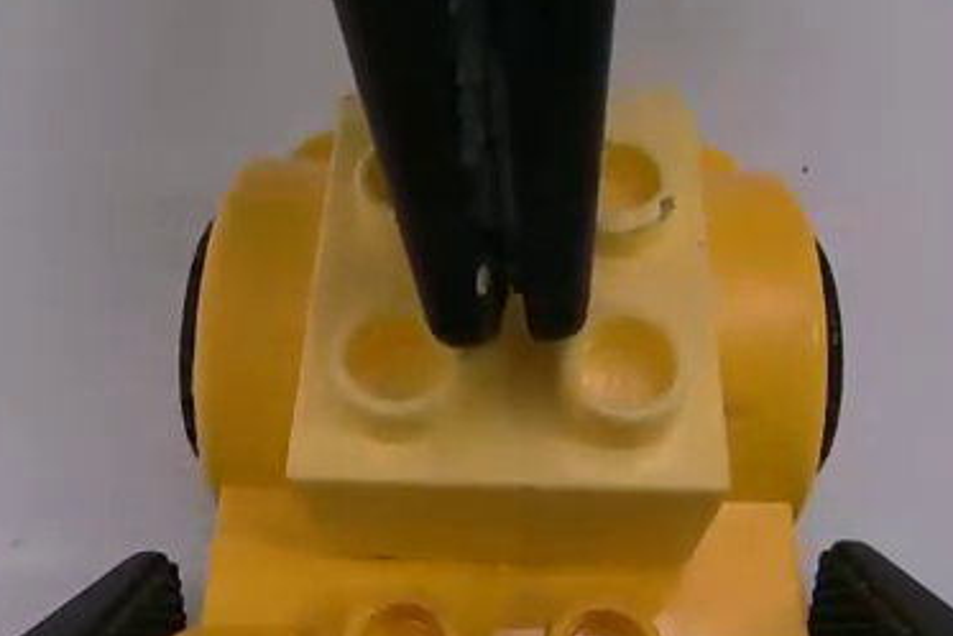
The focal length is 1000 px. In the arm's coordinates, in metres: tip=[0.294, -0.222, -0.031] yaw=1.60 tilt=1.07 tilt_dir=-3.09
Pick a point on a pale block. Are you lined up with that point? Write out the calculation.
Pale block: pixel (514, 448)
Spot straight below the gripper: (499, 604)
Offset right in the picture ≈ 0.003 m
Offset up in the picture ≈ 0.003 m
Picture right, in the arm's axes = (cos(yaw), sin(yaw)) = (cos(1.60), sin(1.60)) = (-0.029, 1.000)
Picture up, in the arm's axes = (-sin(yaw), cos(yaw)) = (-1.000, -0.029)
Move = offset right * picture right + offset up * picture up = 0.003 * (-0.029, 1.000) + 0.003 * (-1.000, -0.029) = (-0.003, 0.003) m
Target = tip + move = (0.294, -0.222) + (-0.003, 0.003) = (0.291, -0.219) m
Length of the move = sqrt((-0.003)^2 + 0.003^2) = 0.004 m
Lined up (within 0.02 m)? 0.004 < 0.02, so yes
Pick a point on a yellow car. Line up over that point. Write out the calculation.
Yellow car: pixel (261, 323)
Spot straight below the gripper: (499, 604)
Offset right in the picture ≈ -0.019 m
Offset up in the picture ≈ 0.018 m
Picture right, in the arm's axes = (cos(yaw), sin(yaw)) = (cos(1.60), sin(1.60)) = (-0.029, 1.000)
Picture up, in the arm's axes = (-sin(yaw), cos(yaw)) = (-1.000, -0.029)
Move = offset right * picture right + offset up * picture up = -0.019 * (-0.029, 1.000) + 0.018 * (-1.000, -0.029) = (-0.017, -0.020) m
Target = tip + move = (0.294, -0.222) + (-0.017, -0.020) = (0.277, -0.242) m
Length of the move = sqrt((-0.017)^2 + (-0.020)^2) = 0.026 m
Lined up before moving (within 0.02 m)? 0.026 >= 0.02, so no
